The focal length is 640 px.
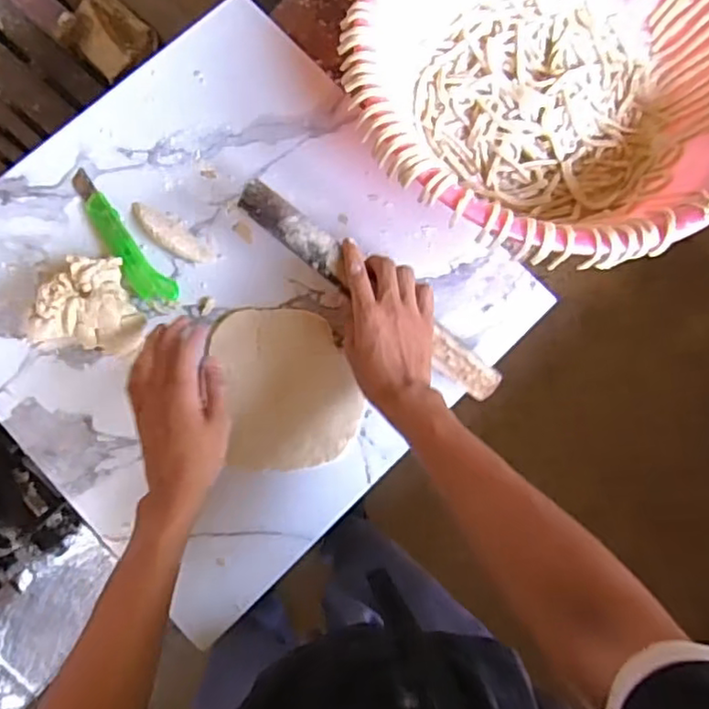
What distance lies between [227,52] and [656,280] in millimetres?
1284

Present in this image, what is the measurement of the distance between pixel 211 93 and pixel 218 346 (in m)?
0.282

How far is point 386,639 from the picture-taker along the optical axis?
561mm

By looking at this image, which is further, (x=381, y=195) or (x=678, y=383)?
(x=678, y=383)

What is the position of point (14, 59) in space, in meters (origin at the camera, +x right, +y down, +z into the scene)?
(-0.601, -0.525, 1.080)

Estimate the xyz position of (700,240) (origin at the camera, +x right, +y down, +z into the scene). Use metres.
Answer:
(0.834, -0.285, 1.570)

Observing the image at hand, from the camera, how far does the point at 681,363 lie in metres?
1.680

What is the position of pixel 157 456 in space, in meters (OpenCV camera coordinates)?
(-0.170, 0.084, 0.545)

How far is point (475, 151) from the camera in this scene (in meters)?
0.698

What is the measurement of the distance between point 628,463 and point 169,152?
153.3 cm

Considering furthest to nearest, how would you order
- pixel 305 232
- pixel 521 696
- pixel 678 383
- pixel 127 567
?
pixel 678 383 → pixel 305 232 → pixel 521 696 → pixel 127 567

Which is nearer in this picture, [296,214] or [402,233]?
[296,214]

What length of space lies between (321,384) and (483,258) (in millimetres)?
220

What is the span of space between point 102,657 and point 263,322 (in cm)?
33.1

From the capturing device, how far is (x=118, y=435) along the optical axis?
62.6 cm

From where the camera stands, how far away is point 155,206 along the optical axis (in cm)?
65.5

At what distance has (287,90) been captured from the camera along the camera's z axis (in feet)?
2.250

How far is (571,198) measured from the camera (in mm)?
696

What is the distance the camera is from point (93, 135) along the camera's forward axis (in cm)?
66.7

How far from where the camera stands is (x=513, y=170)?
695 mm

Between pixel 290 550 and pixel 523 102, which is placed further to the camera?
pixel 523 102

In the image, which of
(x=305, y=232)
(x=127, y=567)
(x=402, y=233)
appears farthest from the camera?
(x=402, y=233)

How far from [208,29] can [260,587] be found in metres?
0.592
